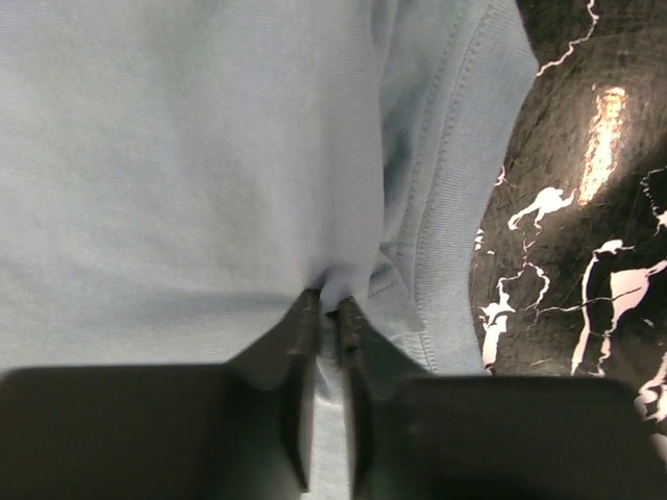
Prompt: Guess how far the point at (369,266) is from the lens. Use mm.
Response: That's 141 millimeters.

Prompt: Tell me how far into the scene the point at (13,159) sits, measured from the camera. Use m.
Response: Roughly 0.136 meters.

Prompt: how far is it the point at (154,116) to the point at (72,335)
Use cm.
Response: Estimated: 10.1 centimeters.

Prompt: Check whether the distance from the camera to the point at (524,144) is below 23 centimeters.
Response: Yep

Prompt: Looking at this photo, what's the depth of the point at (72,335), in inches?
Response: 6.6 inches from the camera.

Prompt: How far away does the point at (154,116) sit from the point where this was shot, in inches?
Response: 5.1 inches from the camera.

